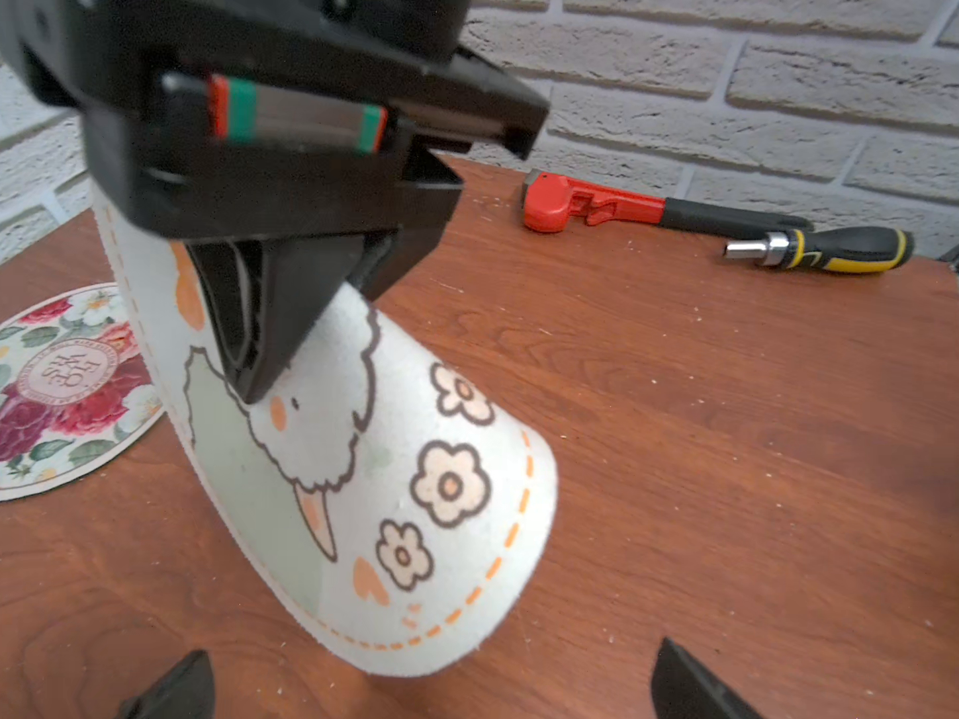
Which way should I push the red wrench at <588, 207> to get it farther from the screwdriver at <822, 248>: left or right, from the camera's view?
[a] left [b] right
a
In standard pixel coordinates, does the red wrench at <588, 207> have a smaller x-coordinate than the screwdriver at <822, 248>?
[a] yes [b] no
a
